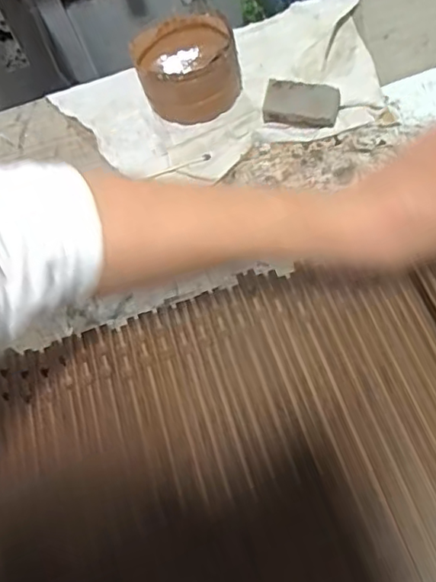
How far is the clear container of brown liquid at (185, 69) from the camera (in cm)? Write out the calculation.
Opposite edges: (134, 69), (240, 69)
Real size ≈ 11.1 cm
Apparent size = 240 - 134 = 106 px
Focal length ≈ 560 px
Distance from the camera = focal length * real size / apparent size = 560 * 11.1 / 106 = 58.6 cm
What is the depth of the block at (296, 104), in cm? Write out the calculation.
Opposite edges: (263, 100), (339, 108)
Real size ≈ 7.4 cm
Apparent size = sqrt((339 - 263)^2 + (108 - 100)^2) = 76 px
Distance from the camera = focal length * real size / apparent size = 560 * 7.4 / 76 = 54.5 cm
